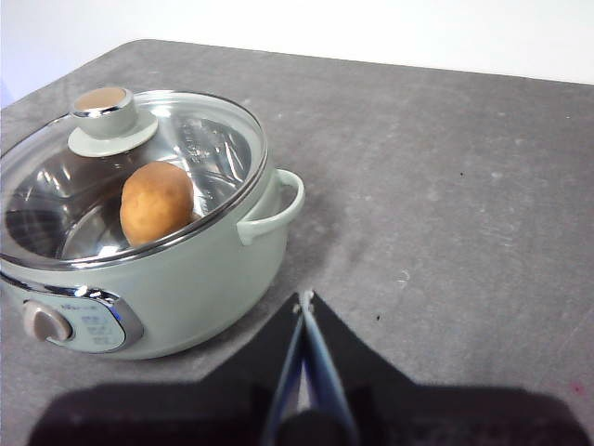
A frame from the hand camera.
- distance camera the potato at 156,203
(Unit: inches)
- 14.4 inches, roughly.
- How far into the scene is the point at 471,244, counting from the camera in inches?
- It's about 17.0 inches away.
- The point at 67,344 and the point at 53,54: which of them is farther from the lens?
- The point at 53,54, I'd say.
